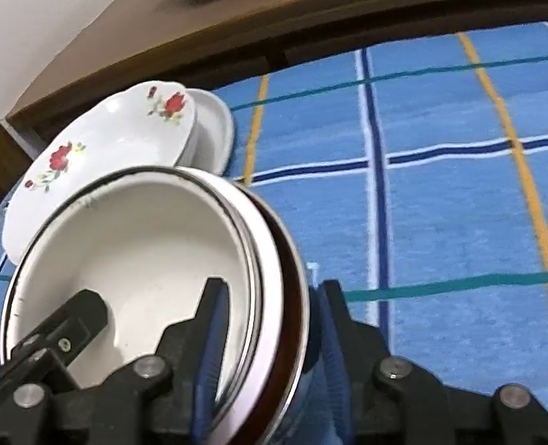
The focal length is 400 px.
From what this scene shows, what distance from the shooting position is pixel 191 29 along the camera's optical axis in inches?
13.17

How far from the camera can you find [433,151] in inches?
7.99

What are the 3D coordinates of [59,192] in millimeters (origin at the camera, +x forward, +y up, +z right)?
(299, 22, -177)

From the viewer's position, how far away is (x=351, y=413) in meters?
0.07

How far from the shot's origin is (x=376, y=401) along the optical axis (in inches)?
2.91

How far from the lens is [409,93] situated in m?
0.24

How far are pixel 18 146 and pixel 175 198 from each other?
448 mm

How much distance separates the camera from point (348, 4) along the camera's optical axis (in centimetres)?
28.4

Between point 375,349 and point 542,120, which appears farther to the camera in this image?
point 542,120

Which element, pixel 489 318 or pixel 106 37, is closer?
pixel 489 318

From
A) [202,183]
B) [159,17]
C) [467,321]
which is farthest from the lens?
[159,17]

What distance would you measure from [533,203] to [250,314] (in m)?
0.15

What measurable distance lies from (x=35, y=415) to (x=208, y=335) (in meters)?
0.04

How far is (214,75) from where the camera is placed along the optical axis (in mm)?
361

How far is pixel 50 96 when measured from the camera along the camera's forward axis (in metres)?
0.40

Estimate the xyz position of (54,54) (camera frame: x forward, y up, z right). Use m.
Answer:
(0.516, 0.256, -0.343)

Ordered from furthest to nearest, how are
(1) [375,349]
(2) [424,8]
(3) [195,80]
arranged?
(3) [195,80]
(2) [424,8]
(1) [375,349]

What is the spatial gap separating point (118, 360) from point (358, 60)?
0.25m

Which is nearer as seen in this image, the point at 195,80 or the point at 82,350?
the point at 82,350

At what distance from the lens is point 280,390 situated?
0.09 meters

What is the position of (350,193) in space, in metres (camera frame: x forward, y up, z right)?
(0.210, 0.015, 0.040)

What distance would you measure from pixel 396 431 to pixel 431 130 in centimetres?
18.4
